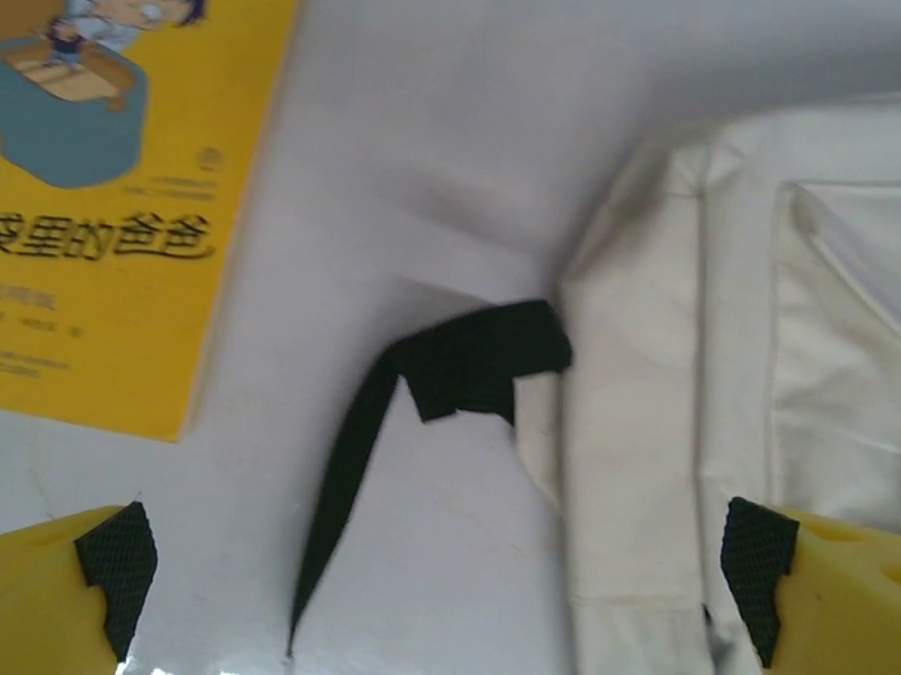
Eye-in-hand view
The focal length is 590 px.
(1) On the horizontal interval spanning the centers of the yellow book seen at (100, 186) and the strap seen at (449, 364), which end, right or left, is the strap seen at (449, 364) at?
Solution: right
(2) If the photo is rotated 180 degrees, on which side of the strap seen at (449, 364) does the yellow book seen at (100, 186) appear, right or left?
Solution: right
